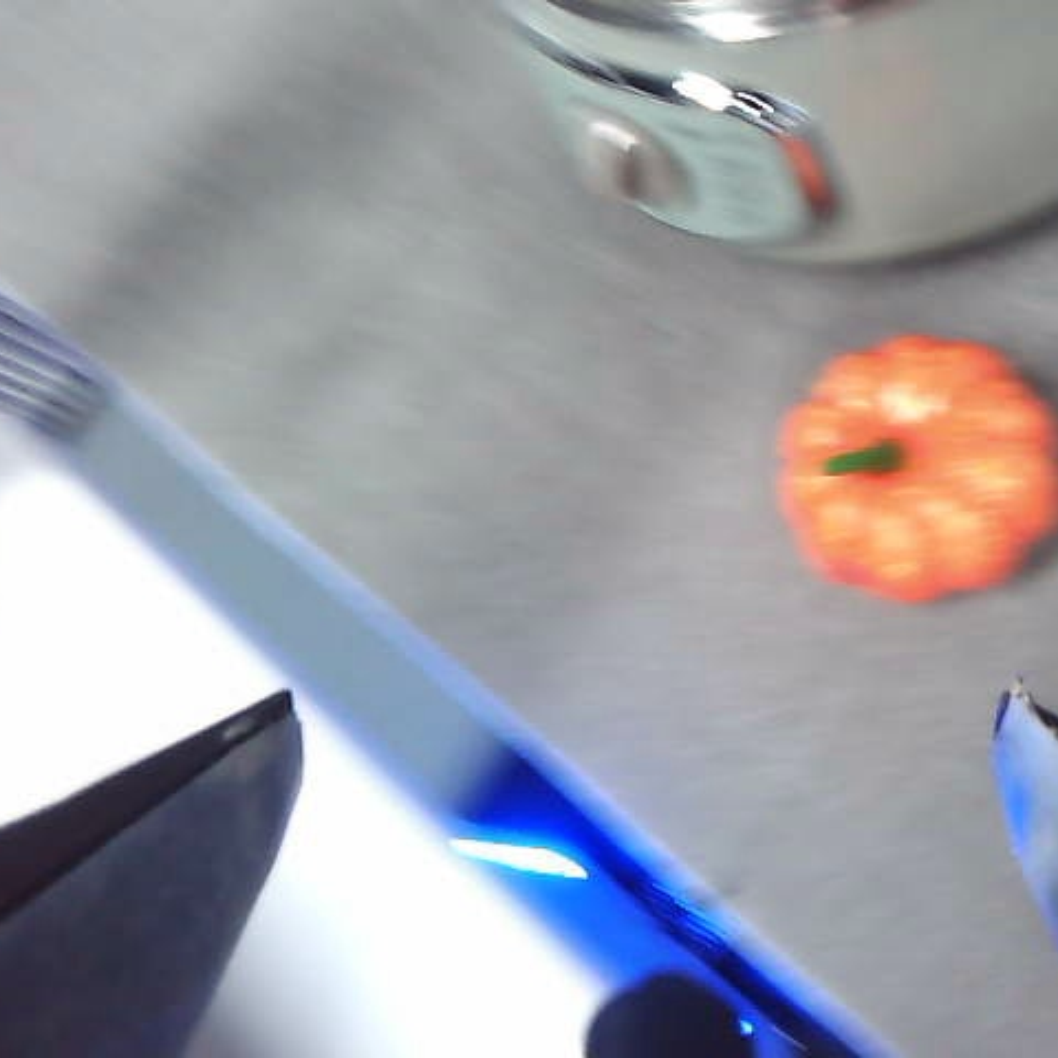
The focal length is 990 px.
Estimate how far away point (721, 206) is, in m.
0.310
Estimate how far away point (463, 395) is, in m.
0.409
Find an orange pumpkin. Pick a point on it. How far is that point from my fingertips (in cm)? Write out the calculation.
Where the fingertips would meet: at (651, 717), depth ≈ 13.4 cm
Orange pumpkin: at (922, 483), depth ≈ 29.1 cm
Ahead = object depth - fingertip depth = 29.1 - 13.4 = 15.7 cm
Right of the fingertips ≈ 7.9 cm
Down from the fingertips ≈ -3.8 cm
Straight-line distance = √(ahead² + right² + down²) = √(15.7² + 7.9² + (-3.8)²) = 18.0 cm
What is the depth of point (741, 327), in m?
0.376
